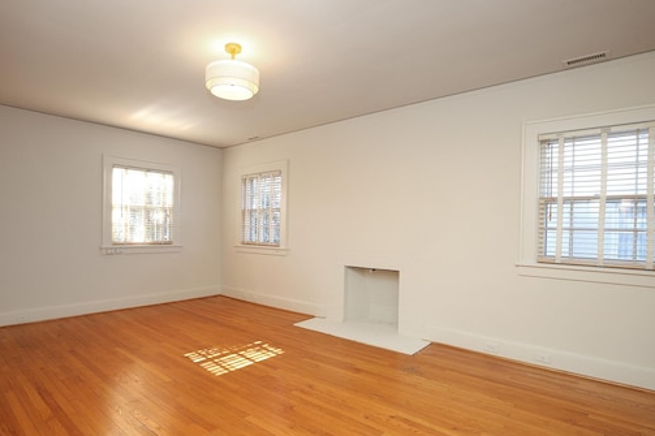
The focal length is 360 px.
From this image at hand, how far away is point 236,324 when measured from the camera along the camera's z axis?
4.78 metres

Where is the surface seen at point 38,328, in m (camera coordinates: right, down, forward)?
(-3.72, 1.42, 4.27)

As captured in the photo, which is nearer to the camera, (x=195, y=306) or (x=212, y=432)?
(x=212, y=432)

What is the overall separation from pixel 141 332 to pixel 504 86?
199 inches

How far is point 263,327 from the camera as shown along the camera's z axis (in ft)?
15.4

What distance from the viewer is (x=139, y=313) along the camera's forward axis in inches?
205

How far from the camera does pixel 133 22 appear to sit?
2694 millimetres

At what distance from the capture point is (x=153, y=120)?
5.10 metres

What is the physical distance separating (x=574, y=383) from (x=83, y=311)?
6.05 meters

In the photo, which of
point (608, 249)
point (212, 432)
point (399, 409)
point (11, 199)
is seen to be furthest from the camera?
point (11, 199)

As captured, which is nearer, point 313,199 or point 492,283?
point 492,283

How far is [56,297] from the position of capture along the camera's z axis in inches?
187

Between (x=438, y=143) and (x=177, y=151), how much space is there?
4.38 m

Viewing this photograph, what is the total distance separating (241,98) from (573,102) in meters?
3.08

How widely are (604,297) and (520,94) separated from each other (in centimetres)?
210

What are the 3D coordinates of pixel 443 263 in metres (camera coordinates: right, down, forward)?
(1.33, 0.54, 4.21)

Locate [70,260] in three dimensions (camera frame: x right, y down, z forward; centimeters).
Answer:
(-372, 63, 490)

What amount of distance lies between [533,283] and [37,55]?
16.9 feet

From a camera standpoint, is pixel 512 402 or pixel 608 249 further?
pixel 608 249

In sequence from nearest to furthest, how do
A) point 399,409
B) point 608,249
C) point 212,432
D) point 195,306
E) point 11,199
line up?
point 212,432 < point 399,409 < point 608,249 < point 11,199 < point 195,306

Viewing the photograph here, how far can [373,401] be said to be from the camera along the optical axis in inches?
107

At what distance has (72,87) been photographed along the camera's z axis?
153 inches

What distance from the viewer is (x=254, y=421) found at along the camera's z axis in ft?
7.81
